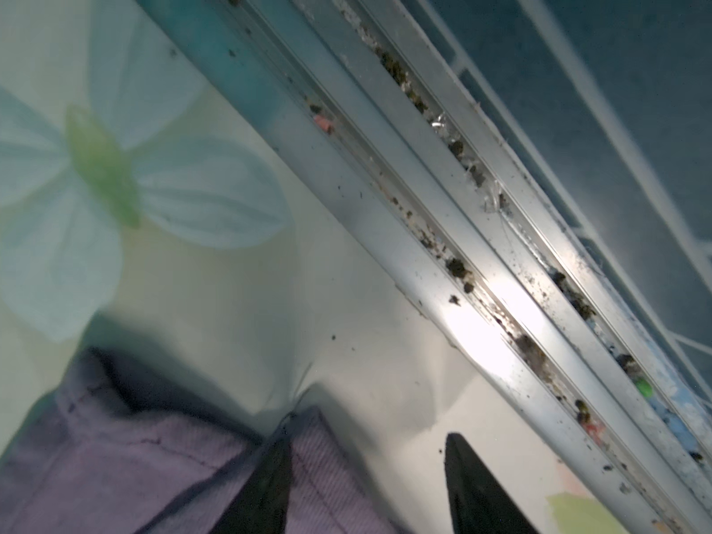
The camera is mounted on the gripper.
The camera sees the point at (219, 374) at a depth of 10.0 centimetres.
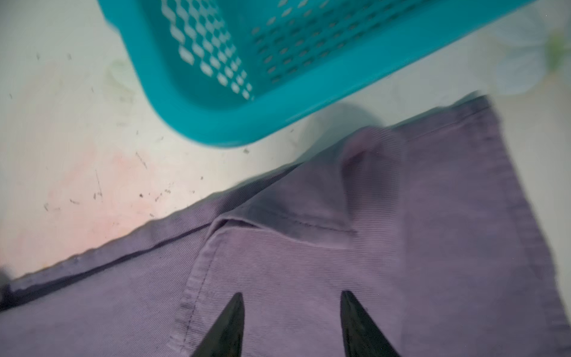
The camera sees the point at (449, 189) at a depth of 17.1 centimetres.
